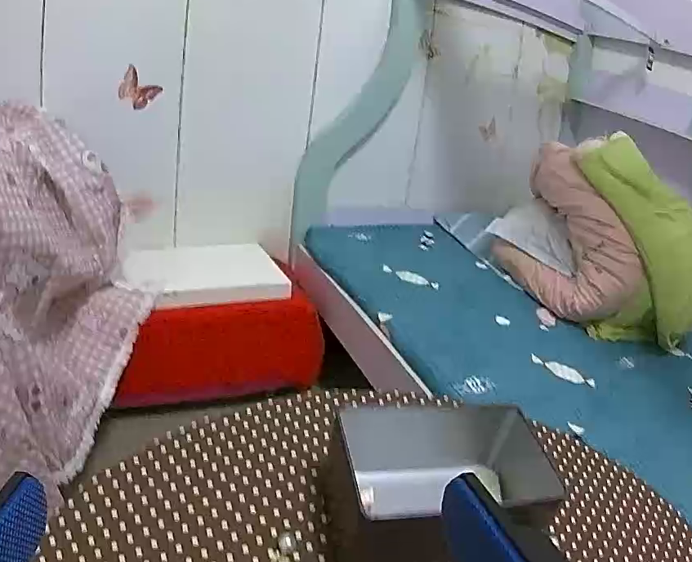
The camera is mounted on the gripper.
In camera coordinates, the teal cover @ (653,399) has a depth of 3.5 feet.
In camera coordinates, pixel (123,58) has a depth of 3.9 feet.
In camera coordinates, the white box @ (214,278) has a depth of 4.3 feet.
In camera coordinates, pixel (453,227) has a depth of 5.9 feet.
In camera coordinates, pixel (228,6) has a depth of 4.1 feet.
In camera coordinates, pixel (529,112) has a depth of 6.0 feet.
Between pixel (472,95) and pixel (361,32), the object deeper in the scene is pixel (472,95).
Measured from the camera, pixel (360,118) is 5.1 feet away.
